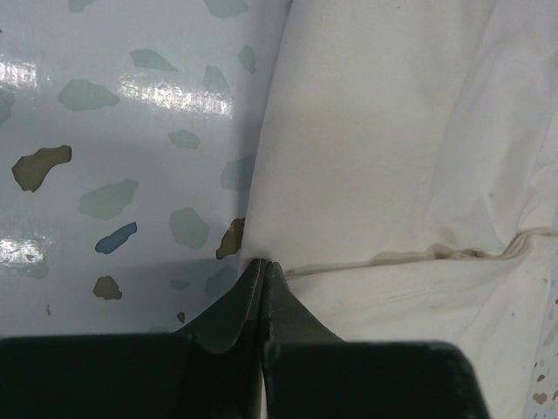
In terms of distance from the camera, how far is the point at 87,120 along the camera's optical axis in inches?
4.46

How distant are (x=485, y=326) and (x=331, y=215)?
0.544ft

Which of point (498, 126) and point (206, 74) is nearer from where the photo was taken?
point (206, 74)

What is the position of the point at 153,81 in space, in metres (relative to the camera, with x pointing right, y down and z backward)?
(-0.046, -0.046, -0.120)

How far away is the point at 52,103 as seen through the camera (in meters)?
0.11

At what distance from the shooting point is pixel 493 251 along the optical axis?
226mm

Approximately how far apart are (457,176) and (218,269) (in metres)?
0.15

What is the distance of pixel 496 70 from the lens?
7.65 inches

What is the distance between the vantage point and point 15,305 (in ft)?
0.38

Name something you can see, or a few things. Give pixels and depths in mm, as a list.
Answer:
- cream cloth (384, 131): 165 mm

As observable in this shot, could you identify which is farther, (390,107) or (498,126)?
(498,126)

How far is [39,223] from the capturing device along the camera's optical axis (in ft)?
0.37

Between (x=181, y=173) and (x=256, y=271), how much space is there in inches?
1.86

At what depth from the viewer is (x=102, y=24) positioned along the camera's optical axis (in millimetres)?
109

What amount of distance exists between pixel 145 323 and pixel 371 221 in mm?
117

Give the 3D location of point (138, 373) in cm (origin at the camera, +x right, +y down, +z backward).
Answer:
(-1.4, 1.5, -3.1)

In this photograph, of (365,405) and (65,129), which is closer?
(365,405)

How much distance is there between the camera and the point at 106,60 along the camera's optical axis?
0.367 feet
